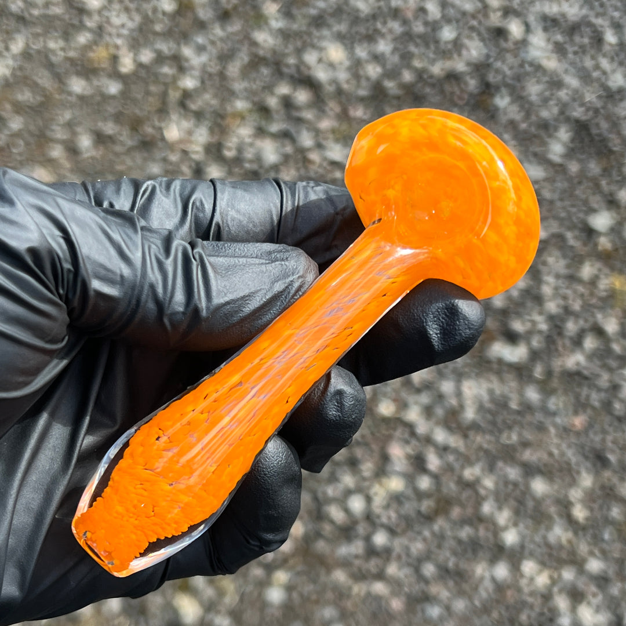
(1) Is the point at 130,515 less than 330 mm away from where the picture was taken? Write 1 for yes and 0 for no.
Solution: 1
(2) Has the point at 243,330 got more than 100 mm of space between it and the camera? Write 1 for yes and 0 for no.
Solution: 1
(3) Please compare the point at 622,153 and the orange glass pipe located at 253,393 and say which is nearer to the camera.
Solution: orange glass pipe located at 253,393
